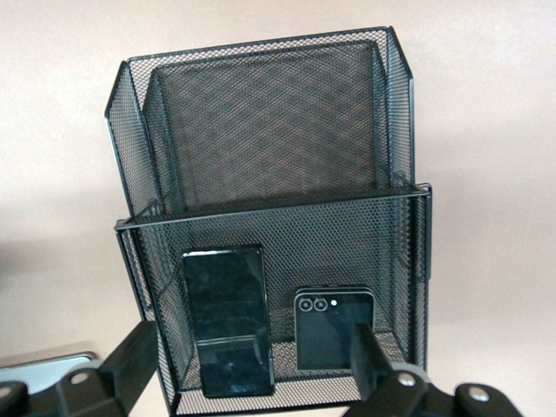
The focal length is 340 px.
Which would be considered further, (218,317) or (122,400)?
(218,317)

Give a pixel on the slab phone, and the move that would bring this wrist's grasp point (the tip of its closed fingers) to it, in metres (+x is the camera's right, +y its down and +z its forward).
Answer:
(227,320), offset (-0.039, 0.044, 0.152)

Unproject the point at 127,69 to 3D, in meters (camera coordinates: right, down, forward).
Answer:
(-0.139, -0.128, 0.302)

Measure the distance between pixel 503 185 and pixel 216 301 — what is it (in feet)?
1.210

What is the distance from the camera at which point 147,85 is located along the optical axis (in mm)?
341

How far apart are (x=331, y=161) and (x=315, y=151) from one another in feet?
0.073

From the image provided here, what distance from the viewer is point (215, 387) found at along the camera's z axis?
1.080 feet

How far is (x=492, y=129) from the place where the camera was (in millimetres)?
394

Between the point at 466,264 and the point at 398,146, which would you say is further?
the point at 466,264

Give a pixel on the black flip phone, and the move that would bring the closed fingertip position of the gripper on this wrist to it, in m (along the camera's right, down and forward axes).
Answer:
(332, 330), offset (0.058, 0.049, 0.140)

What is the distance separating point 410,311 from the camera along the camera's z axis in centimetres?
31.7

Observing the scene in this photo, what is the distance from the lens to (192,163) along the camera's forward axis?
404 millimetres

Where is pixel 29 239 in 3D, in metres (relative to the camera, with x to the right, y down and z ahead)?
(-0.327, 0.039, 0.436)

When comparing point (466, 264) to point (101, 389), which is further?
point (466, 264)

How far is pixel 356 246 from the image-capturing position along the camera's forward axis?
16.86 inches

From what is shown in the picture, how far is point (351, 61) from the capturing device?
1.215 ft

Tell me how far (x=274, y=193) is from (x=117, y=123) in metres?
0.195

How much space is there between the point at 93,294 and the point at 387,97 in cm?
44.6

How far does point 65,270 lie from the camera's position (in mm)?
448
